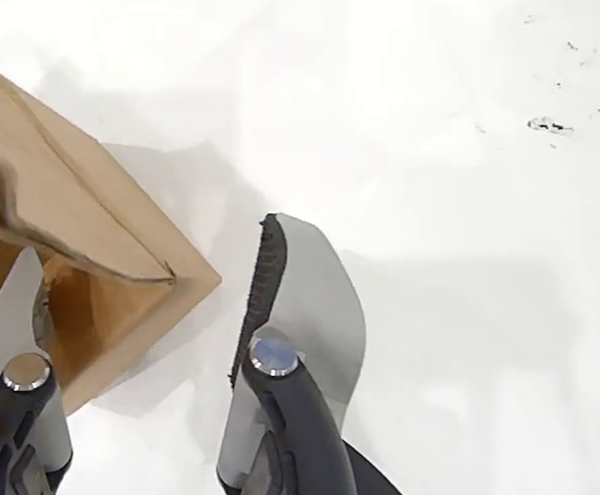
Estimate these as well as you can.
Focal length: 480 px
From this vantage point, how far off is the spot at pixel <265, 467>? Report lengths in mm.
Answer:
76 millimeters from the camera.
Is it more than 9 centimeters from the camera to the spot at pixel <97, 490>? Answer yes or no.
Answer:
yes
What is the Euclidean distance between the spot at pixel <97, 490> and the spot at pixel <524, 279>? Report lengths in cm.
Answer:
Around 17.7 centimeters, point to point.
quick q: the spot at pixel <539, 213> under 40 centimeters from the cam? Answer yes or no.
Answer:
yes
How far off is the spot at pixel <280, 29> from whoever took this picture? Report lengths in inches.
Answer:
Close to 7.4 inches.
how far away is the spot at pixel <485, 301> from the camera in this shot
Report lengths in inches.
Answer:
That's 6.9 inches.
